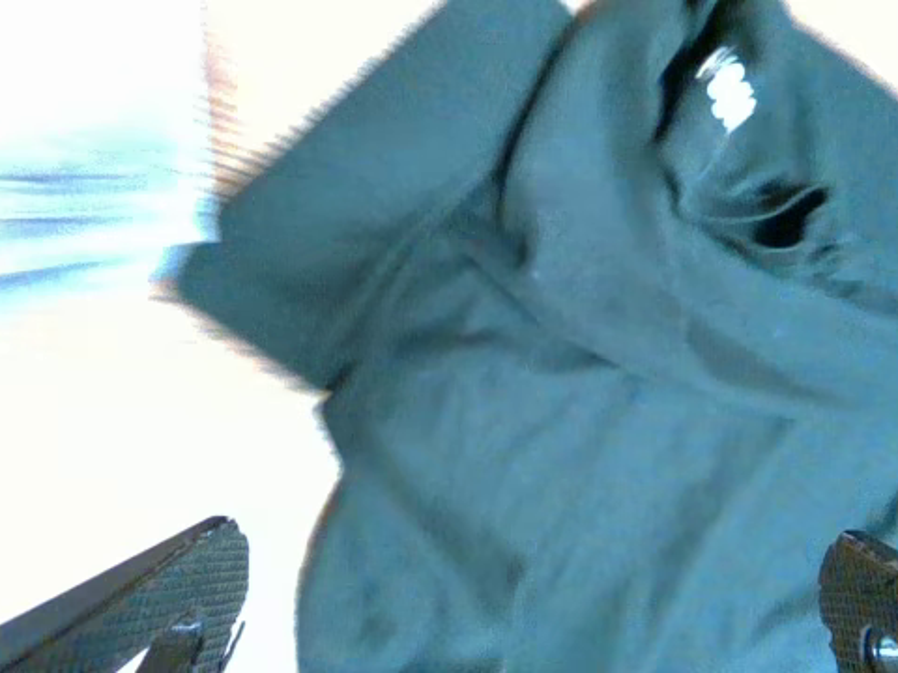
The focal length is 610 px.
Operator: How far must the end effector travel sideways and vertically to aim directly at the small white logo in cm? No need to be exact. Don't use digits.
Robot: Right by nine centimetres and up by five centimetres.
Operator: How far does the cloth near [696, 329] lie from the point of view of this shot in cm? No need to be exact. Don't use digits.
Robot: Thirty centimetres.
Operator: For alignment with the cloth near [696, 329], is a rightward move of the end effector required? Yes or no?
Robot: Yes.
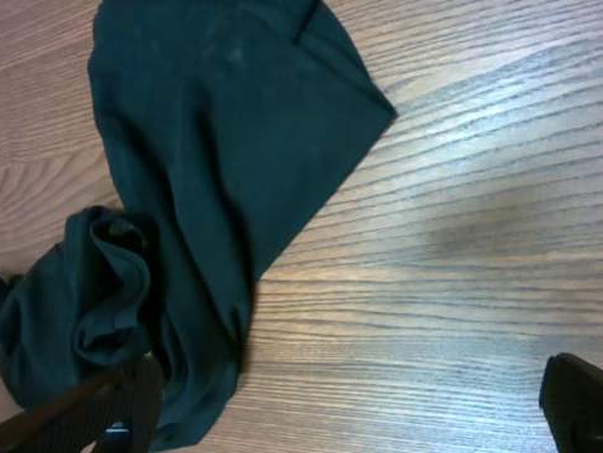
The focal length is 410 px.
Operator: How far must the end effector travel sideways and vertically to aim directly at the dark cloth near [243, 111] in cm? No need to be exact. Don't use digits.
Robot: Left by eight centimetres and up by two centimetres.
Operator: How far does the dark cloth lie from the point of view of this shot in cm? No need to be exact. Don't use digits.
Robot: Twenty-nine centimetres.
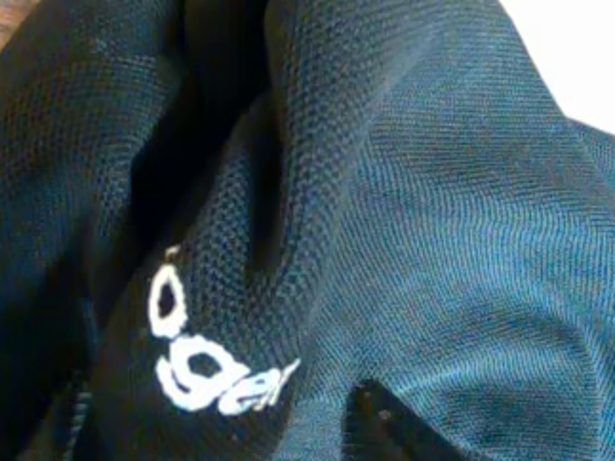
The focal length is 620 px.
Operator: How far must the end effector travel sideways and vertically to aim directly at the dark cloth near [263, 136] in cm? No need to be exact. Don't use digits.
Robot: Right by one centimetre and up by five centimetres.
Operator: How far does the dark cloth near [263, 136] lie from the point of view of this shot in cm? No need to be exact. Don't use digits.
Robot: Seven centimetres.
